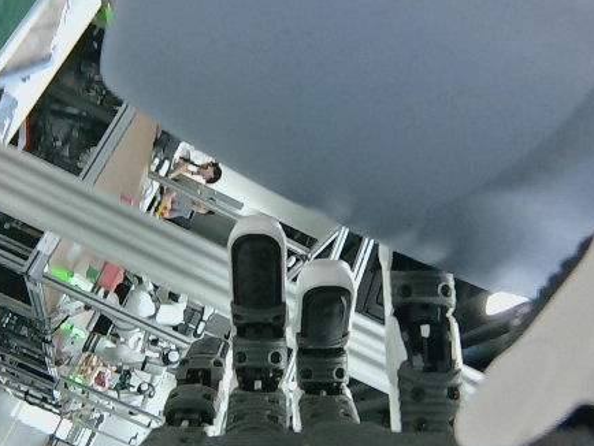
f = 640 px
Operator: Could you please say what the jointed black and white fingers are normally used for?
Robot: They are normally used for gripping and handling objects.
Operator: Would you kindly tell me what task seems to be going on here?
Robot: A robotic hand seems to be reaching near or handling a large, pale, smooth object, though the exact task isn't clear.
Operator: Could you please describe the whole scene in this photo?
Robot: The photo shows a tilted view of a busy indoor workspace, with black and white robotic fingers at the bottom and a large, smooth, pale grey-blue surface close to the camera. Behind them are metal rails and frames, cluttered equipment and a dark-haired person in the background.
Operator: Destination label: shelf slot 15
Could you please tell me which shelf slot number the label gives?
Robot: Slot 15
Operator: Can you tell how far the point seen at <408, 84> is from the camera?
Robot: 12 cm
Operator: How far is the spot at pixel <468, 226> located from the point seen at <408, 84>?
Robot: 3 cm
